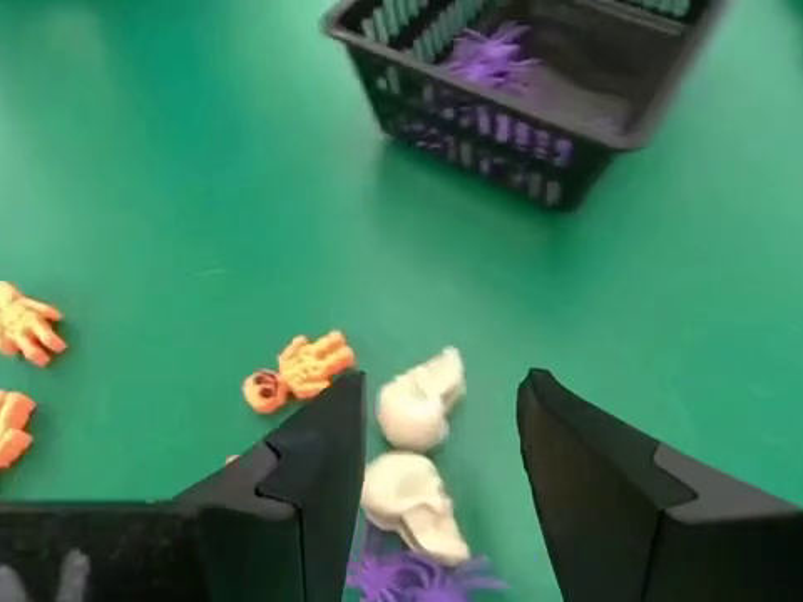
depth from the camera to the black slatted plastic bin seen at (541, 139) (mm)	178
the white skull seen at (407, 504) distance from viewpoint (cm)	14.2
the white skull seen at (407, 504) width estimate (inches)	0.8
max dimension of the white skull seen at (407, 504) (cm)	2.9
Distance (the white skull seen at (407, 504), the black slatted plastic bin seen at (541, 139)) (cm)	12.1
